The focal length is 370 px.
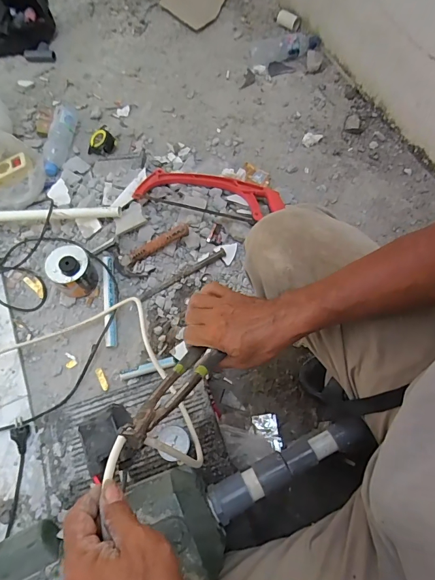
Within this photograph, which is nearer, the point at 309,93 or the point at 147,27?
the point at 309,93

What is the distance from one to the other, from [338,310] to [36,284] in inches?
30.76

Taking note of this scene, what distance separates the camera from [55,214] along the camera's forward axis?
0.938m

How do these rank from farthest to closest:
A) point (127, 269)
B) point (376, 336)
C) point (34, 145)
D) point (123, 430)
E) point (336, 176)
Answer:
point (34, 145), point (336, 176), point (127, 269), point (376, 336), point (123, 430)

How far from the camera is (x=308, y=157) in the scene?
104.5 cm

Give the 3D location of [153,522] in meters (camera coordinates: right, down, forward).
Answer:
(-0.083, 0.299, 0.481)

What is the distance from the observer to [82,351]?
86.9 cm

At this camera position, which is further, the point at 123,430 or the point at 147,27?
the point at 147,27

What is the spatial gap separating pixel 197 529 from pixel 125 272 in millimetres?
595

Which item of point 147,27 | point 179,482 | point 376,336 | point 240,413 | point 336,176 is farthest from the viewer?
point 147,27

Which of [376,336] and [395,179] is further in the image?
[395,179]

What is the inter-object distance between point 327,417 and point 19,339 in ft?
2.303

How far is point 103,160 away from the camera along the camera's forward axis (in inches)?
42.45

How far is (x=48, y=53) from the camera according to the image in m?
1.269

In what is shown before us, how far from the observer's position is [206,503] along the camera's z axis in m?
0.517

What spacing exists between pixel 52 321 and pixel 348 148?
2.984ft

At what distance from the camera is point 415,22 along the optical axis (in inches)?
34.31

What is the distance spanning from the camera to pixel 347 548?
46.3 centimetres

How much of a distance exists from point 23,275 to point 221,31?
1.039m

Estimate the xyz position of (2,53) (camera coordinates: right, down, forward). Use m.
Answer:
(-0.734, -0.808, 1.277)

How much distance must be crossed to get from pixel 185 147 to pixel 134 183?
0.211 meters

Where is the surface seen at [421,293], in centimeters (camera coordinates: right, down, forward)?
(22.2, 0.4, 40.6)

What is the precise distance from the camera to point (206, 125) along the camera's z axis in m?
1.127
